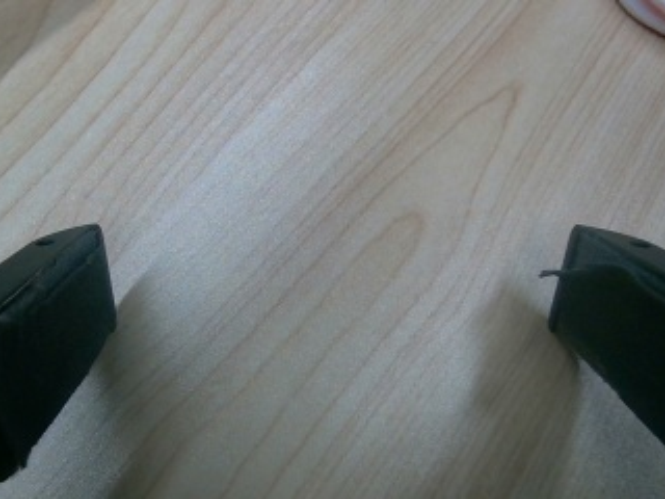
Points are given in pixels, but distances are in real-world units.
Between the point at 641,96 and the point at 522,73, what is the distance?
31mm

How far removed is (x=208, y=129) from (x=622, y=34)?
0.12m

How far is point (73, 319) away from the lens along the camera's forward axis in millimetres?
70

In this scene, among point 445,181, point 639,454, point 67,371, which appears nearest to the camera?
point 67,371

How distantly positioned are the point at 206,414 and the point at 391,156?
0.07m

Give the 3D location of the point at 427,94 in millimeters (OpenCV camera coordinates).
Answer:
(25, -41, 122)

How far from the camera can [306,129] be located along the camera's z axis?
11.4 cm

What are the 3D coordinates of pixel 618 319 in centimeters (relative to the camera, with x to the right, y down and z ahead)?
(4.4, 1.1, 7.3)

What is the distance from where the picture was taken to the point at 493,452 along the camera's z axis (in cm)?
8.9

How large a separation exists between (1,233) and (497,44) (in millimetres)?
138

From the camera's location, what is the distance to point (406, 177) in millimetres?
111

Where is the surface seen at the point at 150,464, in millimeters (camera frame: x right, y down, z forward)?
(-34, 41, 83)

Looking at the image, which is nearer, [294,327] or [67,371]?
[67,371]

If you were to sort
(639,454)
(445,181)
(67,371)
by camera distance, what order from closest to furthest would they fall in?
(67,371)
(639,454)
(445,181)

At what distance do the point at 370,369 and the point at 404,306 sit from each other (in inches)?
0.60

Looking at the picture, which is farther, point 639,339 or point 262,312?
point 262,312

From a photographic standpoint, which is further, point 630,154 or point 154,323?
point 630,154

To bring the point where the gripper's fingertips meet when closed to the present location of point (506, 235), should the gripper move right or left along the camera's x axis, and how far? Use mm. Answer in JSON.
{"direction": "right", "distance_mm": 39}

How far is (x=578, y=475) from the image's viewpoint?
0.289 feet

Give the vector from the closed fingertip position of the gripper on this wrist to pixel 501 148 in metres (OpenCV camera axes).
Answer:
(0.041, -0.027, 0.004)

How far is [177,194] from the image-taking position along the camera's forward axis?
4.13 inches

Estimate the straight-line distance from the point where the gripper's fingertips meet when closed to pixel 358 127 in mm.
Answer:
34

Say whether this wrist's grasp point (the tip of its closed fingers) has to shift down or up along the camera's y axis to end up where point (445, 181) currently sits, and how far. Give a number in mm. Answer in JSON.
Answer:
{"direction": "up", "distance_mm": 18}

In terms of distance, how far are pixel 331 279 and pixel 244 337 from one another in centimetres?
2.3

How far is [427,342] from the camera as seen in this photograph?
0.314ft

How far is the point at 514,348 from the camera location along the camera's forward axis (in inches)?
3.81

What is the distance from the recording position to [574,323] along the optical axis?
83 millimetres
